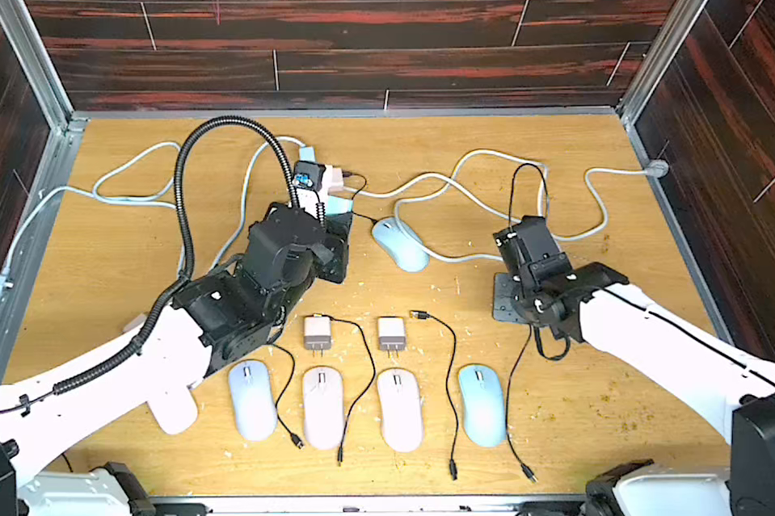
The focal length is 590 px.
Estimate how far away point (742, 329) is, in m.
0.943
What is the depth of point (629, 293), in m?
0.597
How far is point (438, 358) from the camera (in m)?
0.906
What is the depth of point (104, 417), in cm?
47.7
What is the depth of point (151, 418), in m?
0.836
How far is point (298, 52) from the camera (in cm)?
112.6
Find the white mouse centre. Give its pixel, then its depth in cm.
(250, 381), 84.8 cm
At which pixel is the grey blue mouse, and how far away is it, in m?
(484, 415), 0.834 m
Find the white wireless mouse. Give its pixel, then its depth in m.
(174, 409), 0.843 m
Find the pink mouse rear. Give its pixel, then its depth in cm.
(399, 399), 84.3 cm
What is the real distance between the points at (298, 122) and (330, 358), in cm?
50.3
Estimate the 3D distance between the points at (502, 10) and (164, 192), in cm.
69.3
